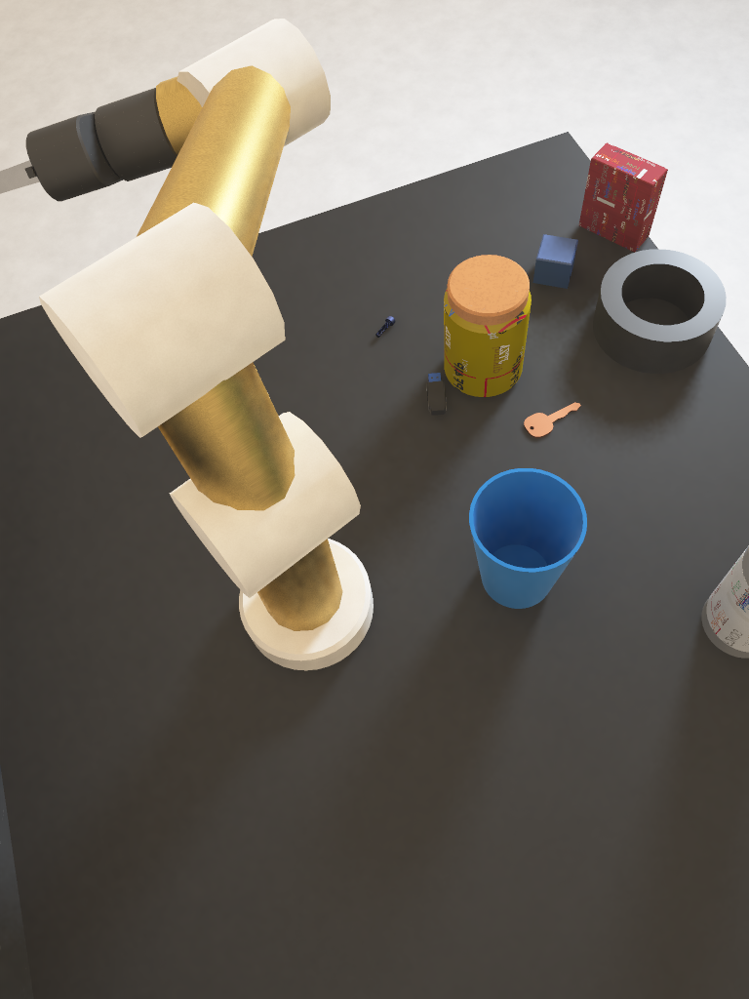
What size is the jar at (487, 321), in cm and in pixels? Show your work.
True span ≈ 13.1 cm
Edges: (487, 255), (487, 396)
Apparent span = 396 − 255 = 141 px
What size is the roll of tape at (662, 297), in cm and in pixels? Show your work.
True span ≈ 12.3 cm
Edges: (644, 371), (674, 251)
Apparent span = √((674 − 644)² + (371 − 251)²) = 124 px
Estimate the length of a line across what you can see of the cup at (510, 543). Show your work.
True span ≈ 10.8 cm
Edges: (483, 584), (557, 477)
Apparent span = √((557 − 483)² + (584 − 477)²) = 130 px
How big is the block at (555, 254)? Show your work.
True span ≈ 4.7 cm
Edges: (551, 284), (559, 237)
Apparent span = √((559 − 551)² + (284 − 237)²) = 48 px
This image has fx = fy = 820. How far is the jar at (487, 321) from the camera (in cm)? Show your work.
Depth = focal length × true span / apparent span = 820 × 13.1 / 141 = 76.2 cm
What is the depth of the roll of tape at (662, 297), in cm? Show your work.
Depth = focal length × true span / apparent span = 820 × 12.3 / 124 = 81.3 cm
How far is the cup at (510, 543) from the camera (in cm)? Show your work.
Depth = focal length × true span / apparent span = 820 × 10.8 / 130 = 68.1 cm
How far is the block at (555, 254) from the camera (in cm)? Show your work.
Depth = focal length × true span / apparent span = 820 × 4.7 / 48 = 80.3 cm
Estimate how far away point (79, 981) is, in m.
0.580
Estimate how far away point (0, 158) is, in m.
2.217
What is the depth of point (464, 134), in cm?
211.8
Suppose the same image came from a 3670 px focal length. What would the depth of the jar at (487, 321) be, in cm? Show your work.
Depth = focal length × true span / apparent span = 3670 × 13.1 / 141 = 341.0 cm
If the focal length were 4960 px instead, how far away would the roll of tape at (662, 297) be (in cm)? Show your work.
Depth = focal length × true span / apparent span = 4960 × 12.3 / 124 = 492.0 cm
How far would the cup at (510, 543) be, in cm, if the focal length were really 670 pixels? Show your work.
Depth = focal length × true span / apparent span = 670 × 10.8 / 130 = 55.7 cm
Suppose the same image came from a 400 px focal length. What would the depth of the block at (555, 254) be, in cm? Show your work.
Depth = focal length × true span / apparent span = 400 × 4.7 / 48 = 39.2 cm
